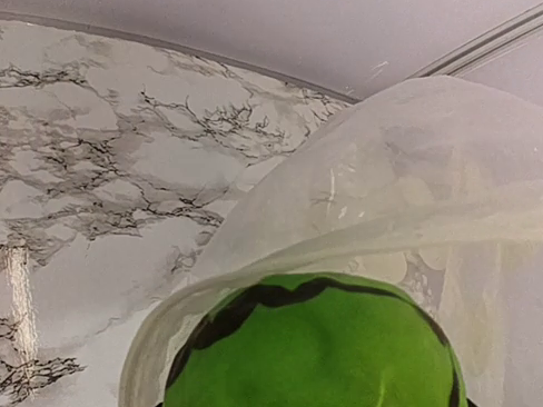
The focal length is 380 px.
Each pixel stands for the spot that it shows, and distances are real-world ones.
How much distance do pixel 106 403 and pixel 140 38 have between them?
0.37 metres

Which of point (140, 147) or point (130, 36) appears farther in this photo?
point (130, 36)

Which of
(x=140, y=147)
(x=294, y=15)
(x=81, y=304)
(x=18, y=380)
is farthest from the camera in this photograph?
(x=294, y=15)

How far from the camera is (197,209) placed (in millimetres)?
358

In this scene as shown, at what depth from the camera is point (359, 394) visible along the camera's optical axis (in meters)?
0.06

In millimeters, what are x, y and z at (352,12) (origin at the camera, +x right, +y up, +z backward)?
(104, 261, -459)

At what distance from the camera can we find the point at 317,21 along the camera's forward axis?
1.523 ft

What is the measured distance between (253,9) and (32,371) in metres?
0.43

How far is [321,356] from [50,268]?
256mm

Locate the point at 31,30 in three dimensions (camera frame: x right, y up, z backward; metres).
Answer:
(-0.241, 0.174, -0.298)

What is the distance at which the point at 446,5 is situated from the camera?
461 millimetres

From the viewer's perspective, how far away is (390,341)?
0.07 m

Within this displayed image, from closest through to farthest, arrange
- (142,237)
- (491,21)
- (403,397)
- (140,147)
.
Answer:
(403,397) → (142,237) → (140,147) → (491,21)

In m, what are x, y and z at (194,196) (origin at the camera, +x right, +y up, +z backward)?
(-0.075, 0.007, -0.362)

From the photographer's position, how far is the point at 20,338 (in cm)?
21.5

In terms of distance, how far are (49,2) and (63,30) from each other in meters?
0.04

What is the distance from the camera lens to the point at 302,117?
1.738ft

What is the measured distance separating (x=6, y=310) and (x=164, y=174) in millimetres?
188

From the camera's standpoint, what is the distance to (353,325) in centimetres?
6.9

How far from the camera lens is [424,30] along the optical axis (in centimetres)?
51.7

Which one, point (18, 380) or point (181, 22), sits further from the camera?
point (181, 22)

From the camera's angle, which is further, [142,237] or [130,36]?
[130,36]

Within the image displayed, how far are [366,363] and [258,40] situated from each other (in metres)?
0.49
